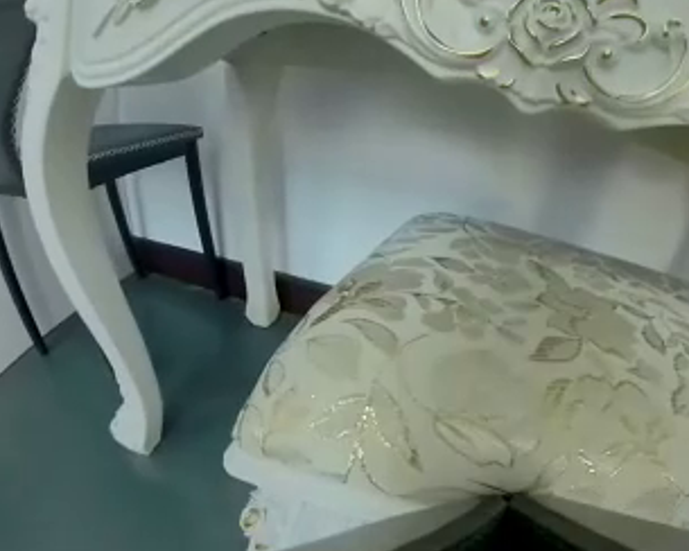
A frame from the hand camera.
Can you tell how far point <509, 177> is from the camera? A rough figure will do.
55 centimeters
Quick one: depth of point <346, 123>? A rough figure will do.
64 centimeters
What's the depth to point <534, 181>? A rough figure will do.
53 centimeters
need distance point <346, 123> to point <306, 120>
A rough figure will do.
8 centimeters
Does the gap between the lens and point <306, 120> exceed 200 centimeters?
no
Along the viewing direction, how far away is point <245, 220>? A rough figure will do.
74 centimeters
